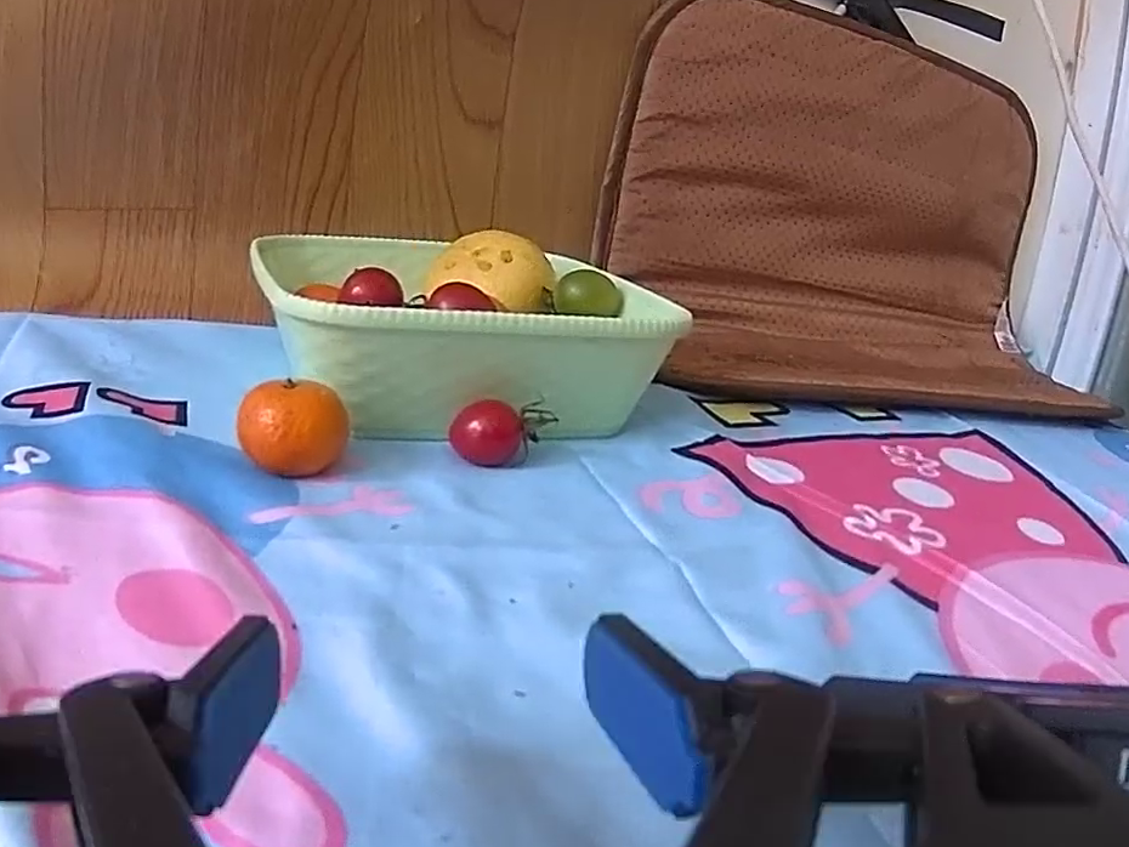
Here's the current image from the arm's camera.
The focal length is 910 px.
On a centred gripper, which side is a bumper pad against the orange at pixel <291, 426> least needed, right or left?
right

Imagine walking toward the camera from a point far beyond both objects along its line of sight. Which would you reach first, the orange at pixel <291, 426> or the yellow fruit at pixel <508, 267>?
the yellow fruit

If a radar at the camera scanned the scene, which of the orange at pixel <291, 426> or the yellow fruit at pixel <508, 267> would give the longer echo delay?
the yellow fruit

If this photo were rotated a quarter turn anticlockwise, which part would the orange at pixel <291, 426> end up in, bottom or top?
bottom

